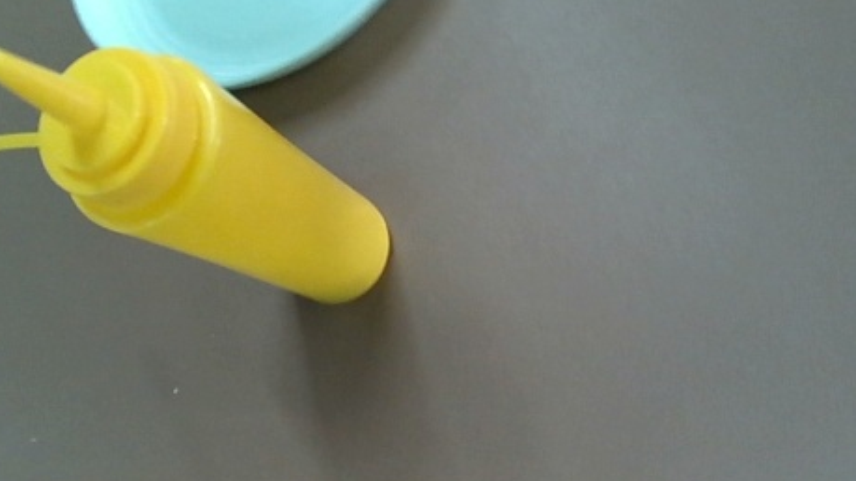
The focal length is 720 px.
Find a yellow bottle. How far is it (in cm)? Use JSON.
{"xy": [161, 155], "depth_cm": 16.6}
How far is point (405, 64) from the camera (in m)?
0.315
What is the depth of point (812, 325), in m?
0.243
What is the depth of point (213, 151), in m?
0.177
